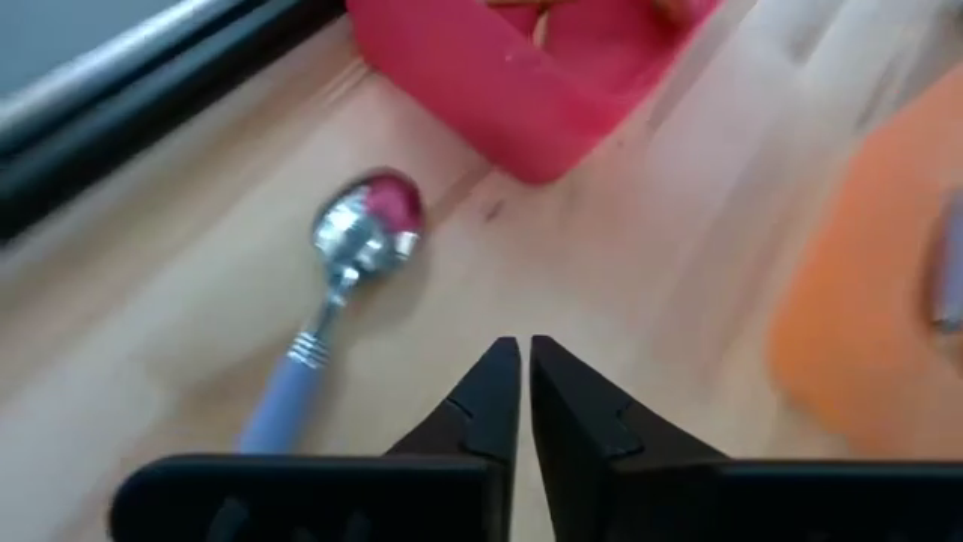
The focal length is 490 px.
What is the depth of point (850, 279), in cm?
22.5
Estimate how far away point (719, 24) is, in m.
0.27
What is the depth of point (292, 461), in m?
0.04
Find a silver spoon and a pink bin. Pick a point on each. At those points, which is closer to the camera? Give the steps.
Silver spoon: at (369, 223), depth ≈ 17.6 cm
Pink bin: at (533, 100), depth ≈ 15.4 cm
Depths: 15.4 < 17.6
Closer: pink bin
